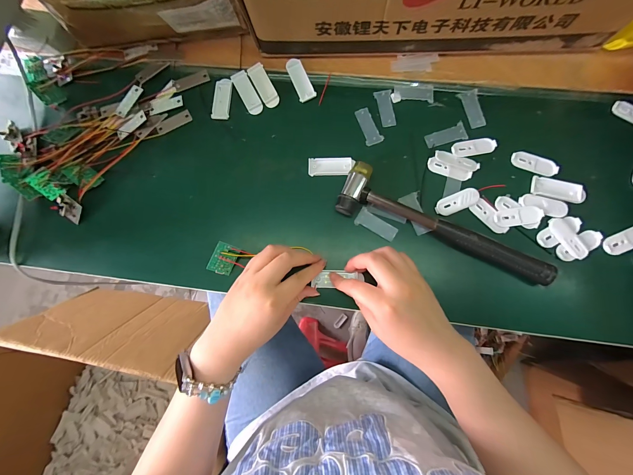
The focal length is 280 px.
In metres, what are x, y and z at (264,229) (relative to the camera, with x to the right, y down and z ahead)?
(-0.061, -0.010, 0.328)

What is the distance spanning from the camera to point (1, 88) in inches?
14.57

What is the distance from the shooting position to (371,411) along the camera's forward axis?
31.2 centimetres

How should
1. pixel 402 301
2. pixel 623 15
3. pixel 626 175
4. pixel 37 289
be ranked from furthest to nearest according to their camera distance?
pixel 37 289 > pixel 626 175 > pixel 623 15 > pixel 402 301

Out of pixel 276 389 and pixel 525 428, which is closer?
pixel 525 428

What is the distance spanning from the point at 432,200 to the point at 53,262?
0.46m

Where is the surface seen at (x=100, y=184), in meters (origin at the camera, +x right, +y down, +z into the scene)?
(-0.268, -0.066, 0.344)

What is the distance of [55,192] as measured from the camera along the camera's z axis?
0.34 meters

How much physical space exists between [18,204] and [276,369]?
0.43 metres

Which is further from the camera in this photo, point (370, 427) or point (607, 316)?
point (607, 316)

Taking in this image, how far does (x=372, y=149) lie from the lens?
335 millimetres

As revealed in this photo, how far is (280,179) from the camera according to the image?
13.21 inches

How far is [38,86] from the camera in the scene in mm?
349

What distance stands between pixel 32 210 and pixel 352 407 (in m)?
0.45

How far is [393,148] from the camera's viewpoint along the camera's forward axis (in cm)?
33.2

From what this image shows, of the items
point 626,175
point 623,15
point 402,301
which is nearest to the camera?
point 402,301

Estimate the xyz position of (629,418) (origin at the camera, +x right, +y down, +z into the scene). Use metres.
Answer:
(0.630, 0.365, 0.557)

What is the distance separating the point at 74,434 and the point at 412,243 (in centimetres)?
106.3

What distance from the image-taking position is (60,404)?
78.7cm

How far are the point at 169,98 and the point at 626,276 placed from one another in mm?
572

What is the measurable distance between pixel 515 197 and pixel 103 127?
0.51m

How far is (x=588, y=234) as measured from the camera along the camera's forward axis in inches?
11.82

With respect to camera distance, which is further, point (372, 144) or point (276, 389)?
point (276, 389)
